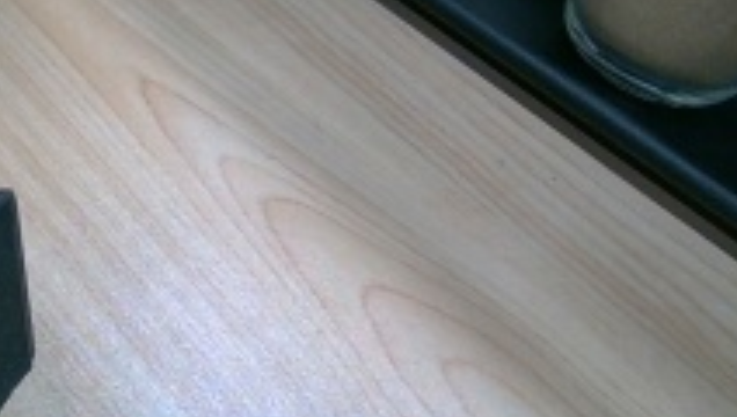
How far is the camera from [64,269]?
137 mm

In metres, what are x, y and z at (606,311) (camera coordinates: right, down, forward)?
(0.053, 0.023, 0.173)

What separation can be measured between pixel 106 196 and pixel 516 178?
102 mm

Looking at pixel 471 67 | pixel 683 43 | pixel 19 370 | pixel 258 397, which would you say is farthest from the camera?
pixel 471 67

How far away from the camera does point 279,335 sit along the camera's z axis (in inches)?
5.60

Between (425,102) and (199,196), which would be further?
(425,102)

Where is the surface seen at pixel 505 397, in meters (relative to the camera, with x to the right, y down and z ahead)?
(0.026, 0.036, 0.148)

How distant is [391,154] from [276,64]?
0.041 meters

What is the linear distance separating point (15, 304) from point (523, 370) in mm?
101

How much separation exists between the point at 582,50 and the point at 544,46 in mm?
11

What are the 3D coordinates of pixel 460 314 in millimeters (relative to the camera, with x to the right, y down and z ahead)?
(19, 22, 160)

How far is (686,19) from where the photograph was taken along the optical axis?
7.91 inches

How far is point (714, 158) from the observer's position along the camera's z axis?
0.212 m

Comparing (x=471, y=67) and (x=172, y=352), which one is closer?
(x=172, y=352)

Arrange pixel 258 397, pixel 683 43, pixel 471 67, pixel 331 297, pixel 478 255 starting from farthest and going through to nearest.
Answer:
pixel 471 67
pixel 683 43
pixel 478 255
pixel 331 297
pixel 258 397

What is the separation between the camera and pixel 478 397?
0.146 m

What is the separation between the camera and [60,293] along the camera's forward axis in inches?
5.28

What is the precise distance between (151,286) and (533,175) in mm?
106

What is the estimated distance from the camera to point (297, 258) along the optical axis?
15.6cm

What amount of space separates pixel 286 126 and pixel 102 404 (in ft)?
0.275

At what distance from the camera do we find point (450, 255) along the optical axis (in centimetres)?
17.0

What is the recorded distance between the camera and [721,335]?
0.589 ft

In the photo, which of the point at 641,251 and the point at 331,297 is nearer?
the point at 331,297
